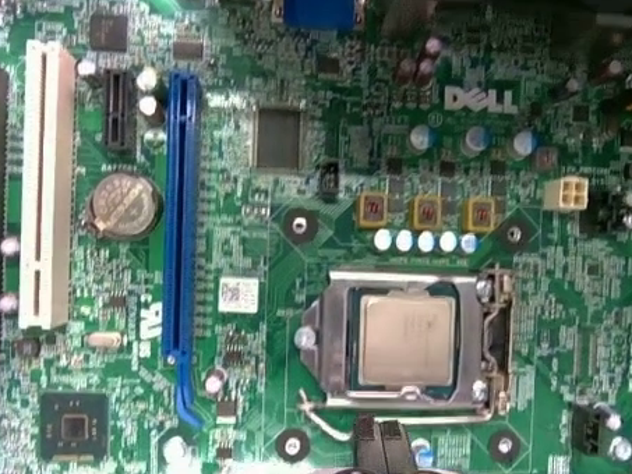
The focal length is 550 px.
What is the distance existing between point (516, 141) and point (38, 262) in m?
0.160

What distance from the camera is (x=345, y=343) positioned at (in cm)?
18.7

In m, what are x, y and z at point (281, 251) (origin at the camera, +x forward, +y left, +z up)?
(0.191, 0.012, -0.005)

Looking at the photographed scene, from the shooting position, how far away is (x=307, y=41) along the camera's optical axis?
194mm

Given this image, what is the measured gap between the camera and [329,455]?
7.43 inches

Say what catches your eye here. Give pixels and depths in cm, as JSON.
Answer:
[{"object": "cpu", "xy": [408, 342], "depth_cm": 18.5}, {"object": "green motherboard", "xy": [329, 188], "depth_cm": 18.6}]

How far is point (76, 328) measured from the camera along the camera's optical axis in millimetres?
188

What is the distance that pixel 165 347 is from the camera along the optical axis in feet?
0.584

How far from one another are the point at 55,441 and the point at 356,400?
10.1 centimetres

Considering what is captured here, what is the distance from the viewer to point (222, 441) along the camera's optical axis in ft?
0.616

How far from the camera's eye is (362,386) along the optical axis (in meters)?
0.186

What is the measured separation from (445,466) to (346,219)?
94 mm

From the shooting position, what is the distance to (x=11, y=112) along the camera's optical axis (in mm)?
188

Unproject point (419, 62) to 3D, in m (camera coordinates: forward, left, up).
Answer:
(0.184, -0.034, 0.058)

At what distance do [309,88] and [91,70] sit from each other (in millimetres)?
69
